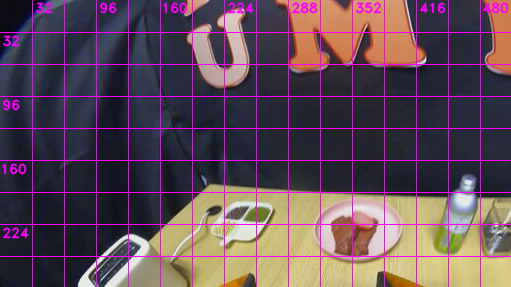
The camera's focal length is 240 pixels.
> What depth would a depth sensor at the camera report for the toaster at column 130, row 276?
33.1 cm
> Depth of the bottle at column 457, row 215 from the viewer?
27.2 cm
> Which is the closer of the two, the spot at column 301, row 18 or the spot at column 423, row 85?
the spot at column 423, row 85
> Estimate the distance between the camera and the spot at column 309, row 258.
44.6 cm
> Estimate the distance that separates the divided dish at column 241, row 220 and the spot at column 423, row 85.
60.2 cm
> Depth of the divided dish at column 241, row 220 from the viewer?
63.4 cm
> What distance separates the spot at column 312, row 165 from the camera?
71.1 cm
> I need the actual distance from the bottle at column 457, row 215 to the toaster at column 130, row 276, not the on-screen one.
59.4 cm
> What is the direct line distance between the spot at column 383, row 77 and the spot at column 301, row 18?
25.0 cm
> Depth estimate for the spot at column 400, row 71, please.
42.3 cm
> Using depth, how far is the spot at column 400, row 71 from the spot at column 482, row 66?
18.9 cm
